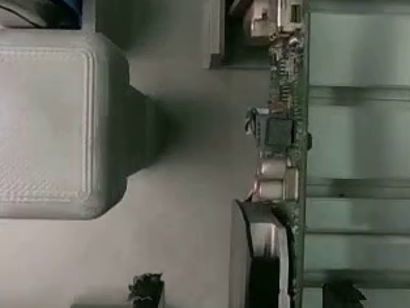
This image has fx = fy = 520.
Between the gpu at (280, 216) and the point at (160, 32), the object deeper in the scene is the point at (160, 32).
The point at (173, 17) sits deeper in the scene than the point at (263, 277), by 2.9 inches.
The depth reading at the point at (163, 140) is 8.6 inches.
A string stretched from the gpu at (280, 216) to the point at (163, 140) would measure 3.3 inches.
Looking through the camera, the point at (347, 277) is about 8.8 inches away.
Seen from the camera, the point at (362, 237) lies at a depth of 8.8 inches.
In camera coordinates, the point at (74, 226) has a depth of 8.6 inches.
